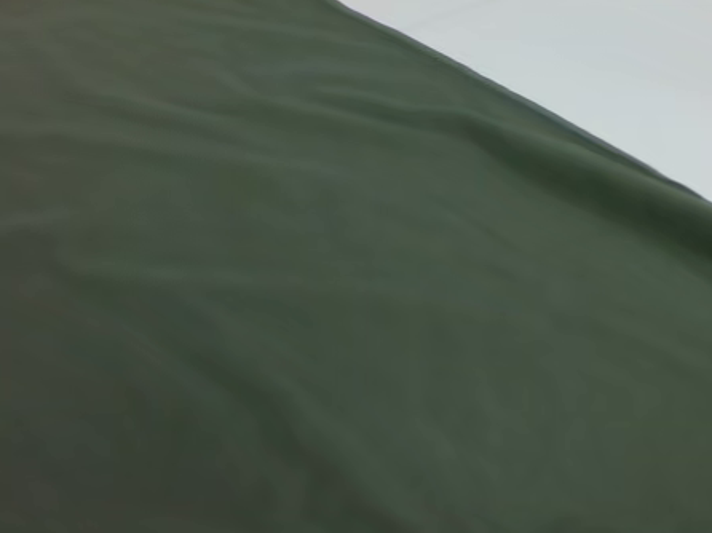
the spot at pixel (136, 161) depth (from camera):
38.6 centimetres
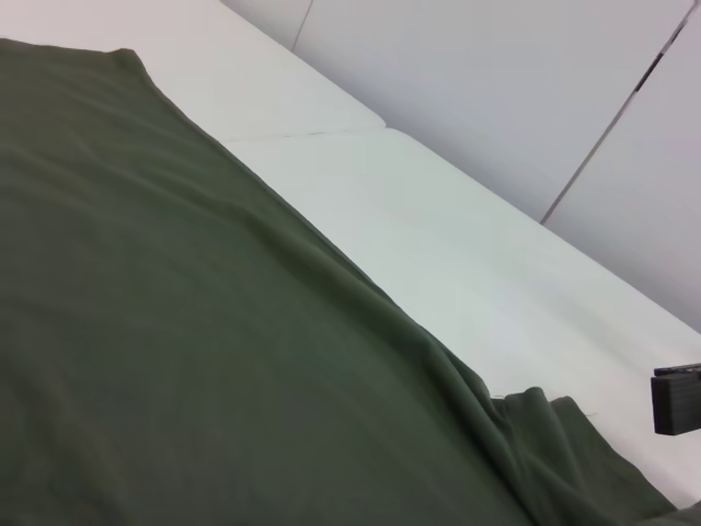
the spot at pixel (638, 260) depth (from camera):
74.6 centimetres
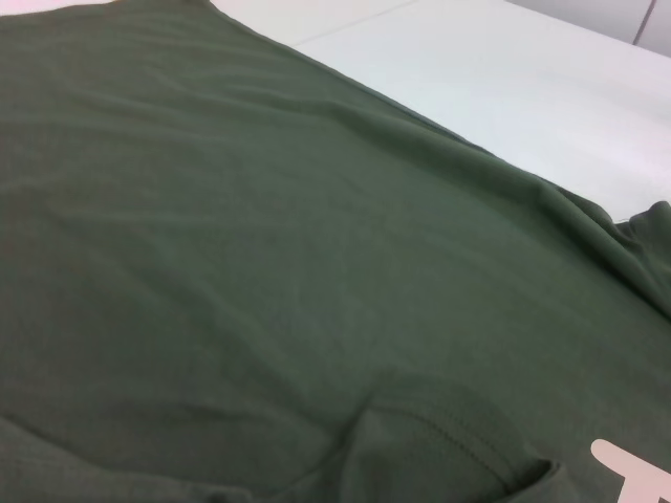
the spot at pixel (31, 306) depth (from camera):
25.9 centimetres
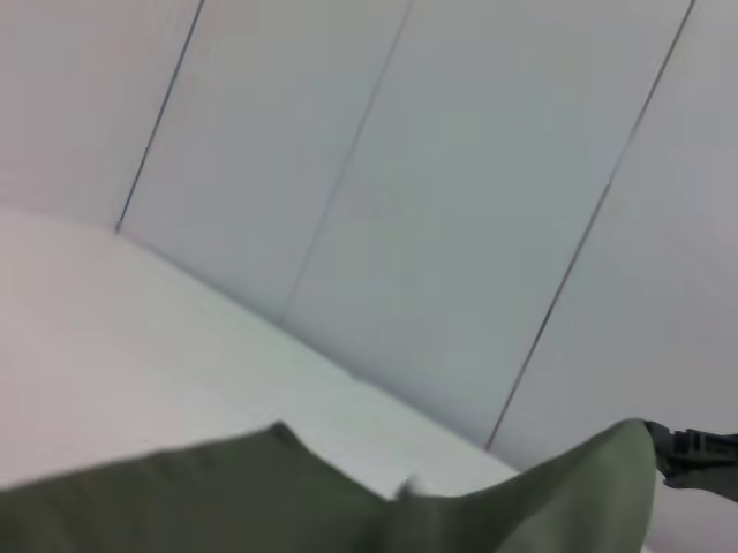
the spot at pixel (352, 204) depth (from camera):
112.6 centimetres
